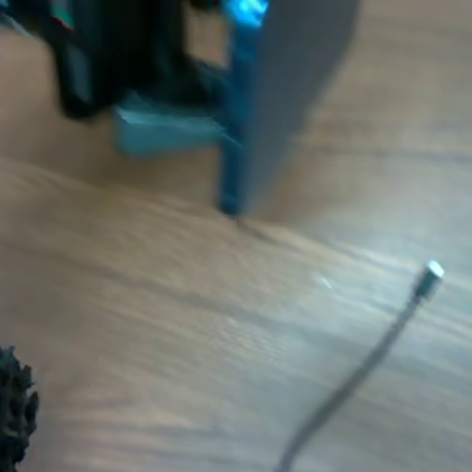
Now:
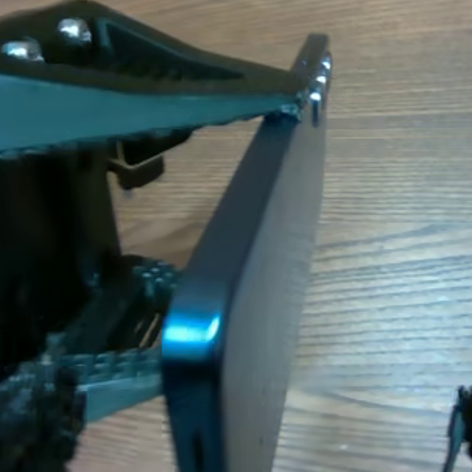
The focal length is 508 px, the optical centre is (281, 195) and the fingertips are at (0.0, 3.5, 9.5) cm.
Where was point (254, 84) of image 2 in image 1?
out of view
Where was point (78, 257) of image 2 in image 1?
[156, 45]
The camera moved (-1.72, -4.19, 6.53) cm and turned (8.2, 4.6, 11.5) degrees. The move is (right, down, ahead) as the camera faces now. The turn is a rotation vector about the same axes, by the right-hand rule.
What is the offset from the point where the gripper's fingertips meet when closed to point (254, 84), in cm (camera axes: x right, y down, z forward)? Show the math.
Match in image 1: out of view, so can't triangulate
Depth ~ 11.9 cm
Right of the camera = (x - centre x) * depth / focal length = (254 - 281) * 11.9 / 508 = -0.6 cm
Down from the camera = (y - centre y) * depth / focal length = (84 - 195) * 11.9 / 508 = -2.6 cm
From the fingertips = (right, down, depth) - fingertips = (-0.6, -2.6, 11.9) - (0.0, 3.5, 9.5) = (-0.6, -6.1, 2.4) cm
Between the fingers? no
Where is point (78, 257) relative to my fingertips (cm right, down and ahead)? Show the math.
Match in image 1: (156, 45)
Lens distortion: small
Without the rotation = (156, 45) rotated by (-8.2, -4.6, -11.5) degrees = (96, 150)
Parallax in y = 150 - 257 = -107 px
Pixels from centre = 150 - 195 = -45 px
Depth = (focal length * move down - pixels from centre * move ahead) / parallax = (508 * (-4.19) - (-45) * 6.53) / (-107) = (-2128.52 - (-293.85)) / (-107) = -1834.67 / (-107) = 17.1 cm
Right of the camera = (x - centre x) * depth / focal length = (78 - 281) * 17.1 / 508 = -6.8 cm
Down from the camera = (y - centre y) * depth / focal length = (257 - 195) * 17.1 / 508 = 2.1 cm
From the fingertips = (right, down, depth) - fingertips = (-6.8, 2.1, 17.1) - (0.0, 3.5, 9.5) = (-6.8, -1.4, 7.6) cm
Between the fingers? no
